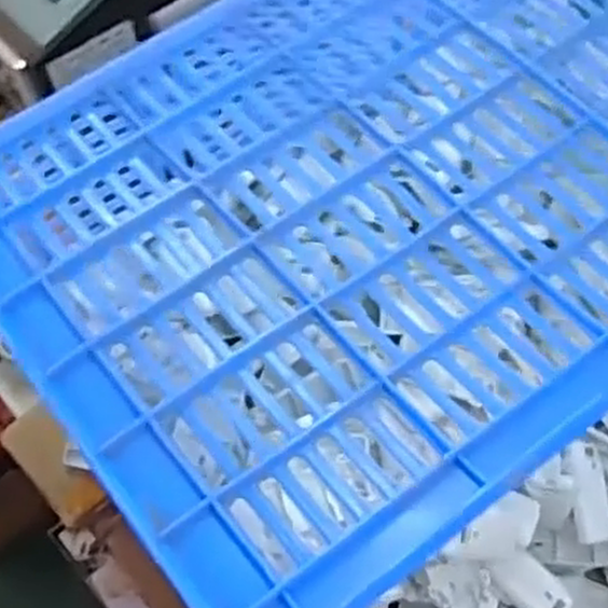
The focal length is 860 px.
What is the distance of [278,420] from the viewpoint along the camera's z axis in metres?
0.465

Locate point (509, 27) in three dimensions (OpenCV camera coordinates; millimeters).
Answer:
(143, -191, 611)

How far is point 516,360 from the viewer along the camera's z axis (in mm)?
467

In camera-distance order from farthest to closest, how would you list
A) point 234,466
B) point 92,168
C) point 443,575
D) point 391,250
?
point 443,575, point 92,168, point 391,250, point 234,466

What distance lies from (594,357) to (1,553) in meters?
1.516

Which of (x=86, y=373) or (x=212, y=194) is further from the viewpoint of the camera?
(x=212, y=194)

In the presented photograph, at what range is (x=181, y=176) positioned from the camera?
0.557 metres

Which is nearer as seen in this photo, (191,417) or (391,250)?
(191,417)

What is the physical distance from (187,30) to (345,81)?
139 millimetres

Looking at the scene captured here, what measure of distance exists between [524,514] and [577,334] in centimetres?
26.9

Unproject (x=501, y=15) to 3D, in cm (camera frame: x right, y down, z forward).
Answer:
(14.0, -20.2, 62.0)

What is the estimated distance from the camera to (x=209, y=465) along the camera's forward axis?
448 mm

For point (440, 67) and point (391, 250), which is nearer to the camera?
point (391, 250)

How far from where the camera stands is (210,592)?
1.359ft

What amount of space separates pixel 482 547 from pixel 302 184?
313 millimetres

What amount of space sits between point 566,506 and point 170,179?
450 millimetres

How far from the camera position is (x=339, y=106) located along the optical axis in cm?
58.2

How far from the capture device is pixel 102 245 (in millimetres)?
541

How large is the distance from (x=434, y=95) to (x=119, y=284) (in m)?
0.243

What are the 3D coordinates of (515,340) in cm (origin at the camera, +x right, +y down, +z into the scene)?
(11.9, 2.1, 47.5)

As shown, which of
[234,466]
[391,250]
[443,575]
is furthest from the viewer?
[443,575]

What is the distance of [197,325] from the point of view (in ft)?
1.630

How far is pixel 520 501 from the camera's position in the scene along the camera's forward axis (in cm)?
67.8
